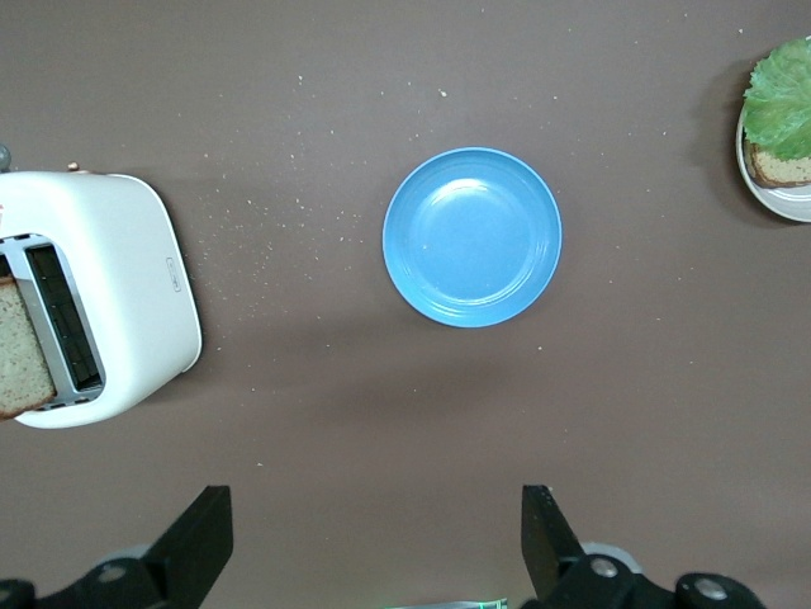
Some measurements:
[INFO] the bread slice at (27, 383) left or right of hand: left
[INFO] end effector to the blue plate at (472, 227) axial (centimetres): 40.1
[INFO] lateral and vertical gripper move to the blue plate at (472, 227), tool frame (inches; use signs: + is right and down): 3.1, -4.7
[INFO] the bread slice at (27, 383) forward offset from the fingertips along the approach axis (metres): 0.237
